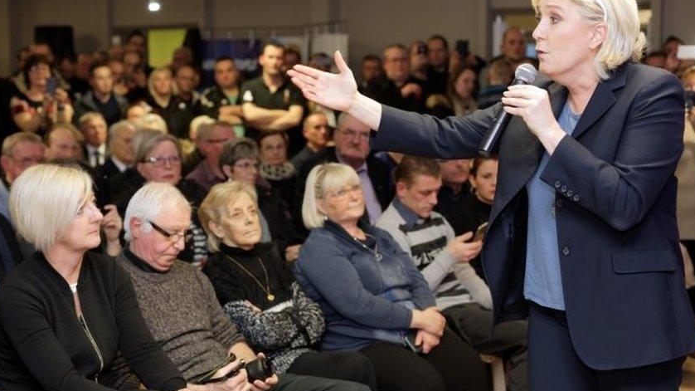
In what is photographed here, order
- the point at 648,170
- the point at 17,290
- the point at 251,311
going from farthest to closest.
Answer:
1. the point at 251,311
2. the point at 17,290
3. the point at 648,170

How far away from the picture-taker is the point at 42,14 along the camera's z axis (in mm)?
13364

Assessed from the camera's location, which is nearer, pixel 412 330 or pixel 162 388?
pixel 162 388

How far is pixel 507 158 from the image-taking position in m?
2.32

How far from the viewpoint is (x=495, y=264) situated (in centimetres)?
236

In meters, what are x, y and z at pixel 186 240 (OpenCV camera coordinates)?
(-0.61, 0.17, 4.17)

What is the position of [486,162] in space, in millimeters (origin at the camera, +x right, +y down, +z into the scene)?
(634, -151, 5060)

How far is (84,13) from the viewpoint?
42.9 ft

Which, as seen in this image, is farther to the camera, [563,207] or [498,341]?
[498,341]

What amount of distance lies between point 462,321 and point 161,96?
386cm

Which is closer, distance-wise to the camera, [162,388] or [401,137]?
[401,137]

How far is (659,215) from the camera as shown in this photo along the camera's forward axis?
7.18 ft

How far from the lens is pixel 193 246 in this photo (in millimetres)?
4491

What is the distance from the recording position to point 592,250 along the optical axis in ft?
7.08

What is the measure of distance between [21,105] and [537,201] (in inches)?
233

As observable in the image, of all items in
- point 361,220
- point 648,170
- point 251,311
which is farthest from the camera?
point 361,220

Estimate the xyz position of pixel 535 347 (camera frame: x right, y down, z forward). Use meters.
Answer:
(0.39, 0.31, 2.29)

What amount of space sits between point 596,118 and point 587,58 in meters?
0.12

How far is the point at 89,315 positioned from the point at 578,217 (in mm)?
1445

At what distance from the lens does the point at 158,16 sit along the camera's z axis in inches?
495

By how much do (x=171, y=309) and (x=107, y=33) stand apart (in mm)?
9857

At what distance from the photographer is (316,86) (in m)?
2.32

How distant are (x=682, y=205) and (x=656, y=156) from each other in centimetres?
386
